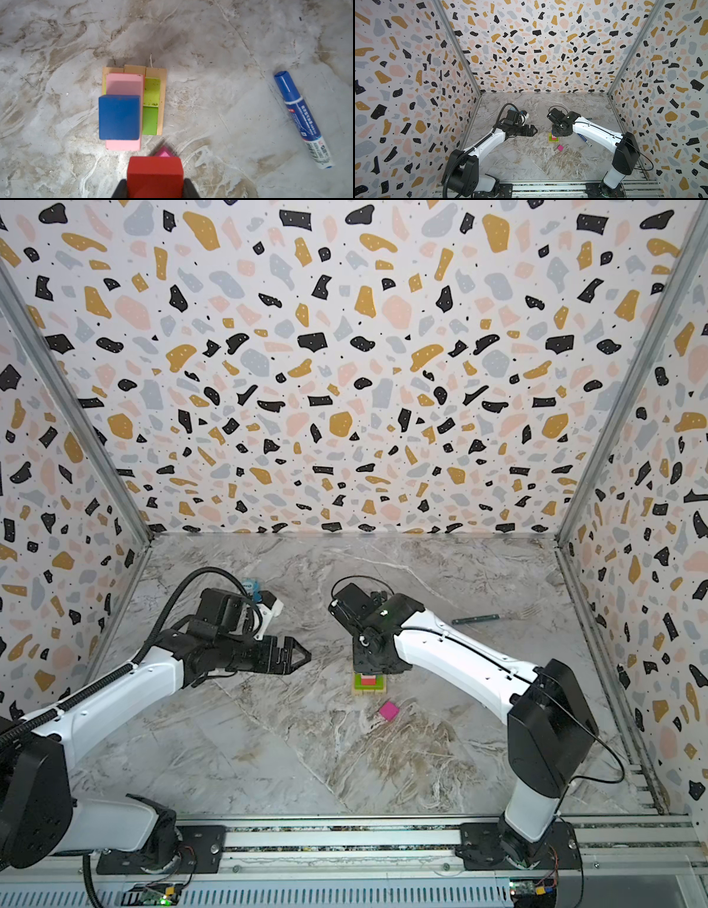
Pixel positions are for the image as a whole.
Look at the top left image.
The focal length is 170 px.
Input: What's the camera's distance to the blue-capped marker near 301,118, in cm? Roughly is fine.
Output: ~20 cm
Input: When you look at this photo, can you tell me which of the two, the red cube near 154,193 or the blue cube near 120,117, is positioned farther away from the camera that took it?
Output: The blue cube
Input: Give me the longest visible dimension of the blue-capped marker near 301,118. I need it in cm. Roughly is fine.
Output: ~13 cm
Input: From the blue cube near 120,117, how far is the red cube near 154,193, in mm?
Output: ~53 mm
